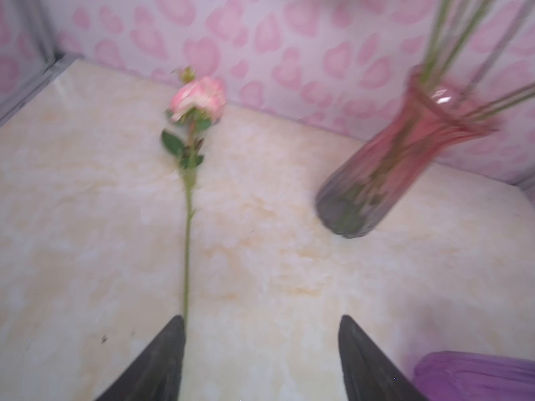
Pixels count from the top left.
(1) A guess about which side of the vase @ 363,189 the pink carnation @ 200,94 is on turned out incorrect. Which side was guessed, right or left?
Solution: Right.
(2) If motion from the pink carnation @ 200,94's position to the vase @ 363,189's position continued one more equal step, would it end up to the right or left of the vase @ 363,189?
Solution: Right.
